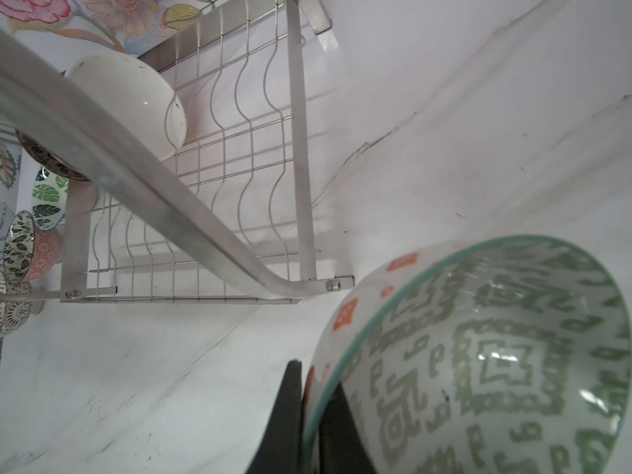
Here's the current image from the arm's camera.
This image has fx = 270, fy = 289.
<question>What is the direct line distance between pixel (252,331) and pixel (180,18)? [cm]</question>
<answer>44.8 cm</answer>
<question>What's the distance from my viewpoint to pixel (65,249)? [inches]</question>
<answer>13.9 in</answer>
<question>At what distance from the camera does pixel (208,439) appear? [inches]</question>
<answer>12.3 in</answer>
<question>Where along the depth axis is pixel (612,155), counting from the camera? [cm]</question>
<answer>18.7 cm</answer>
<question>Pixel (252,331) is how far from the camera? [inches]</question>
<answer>11.8 in</answer>
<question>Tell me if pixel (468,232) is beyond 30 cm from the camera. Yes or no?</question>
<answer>No</answer>
